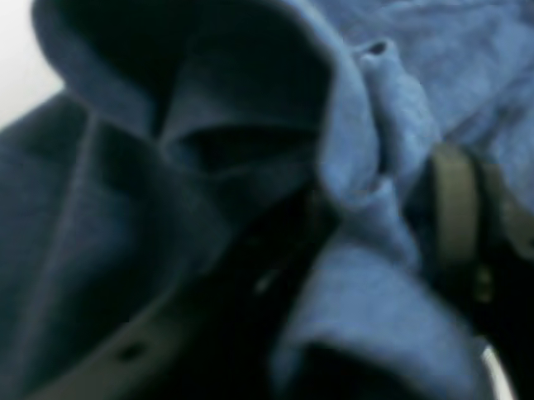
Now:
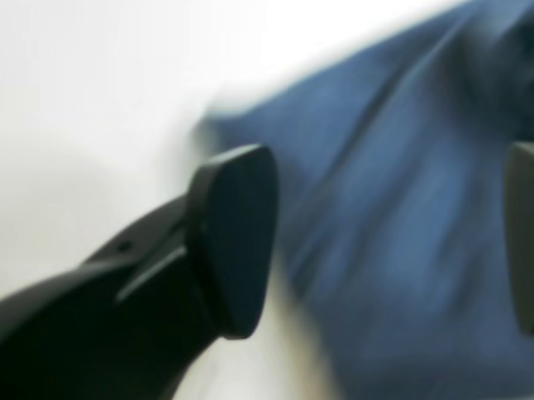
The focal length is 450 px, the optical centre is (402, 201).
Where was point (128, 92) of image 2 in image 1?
out of view
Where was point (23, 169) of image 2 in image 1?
out of view
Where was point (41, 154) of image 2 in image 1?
out of view
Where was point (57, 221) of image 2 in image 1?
out of view
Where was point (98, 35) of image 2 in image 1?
out of view
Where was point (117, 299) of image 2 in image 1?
on the gripper
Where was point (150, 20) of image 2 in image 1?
out of view
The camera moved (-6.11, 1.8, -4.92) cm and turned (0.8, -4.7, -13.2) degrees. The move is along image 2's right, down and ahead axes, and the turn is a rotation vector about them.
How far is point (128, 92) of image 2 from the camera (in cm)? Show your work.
In image 1: out of view, so can't triangulate
Depth: about 21.3 cm
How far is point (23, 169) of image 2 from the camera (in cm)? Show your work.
In image 1: out of view, so can't triangulate
Depth: about 20.4 cm
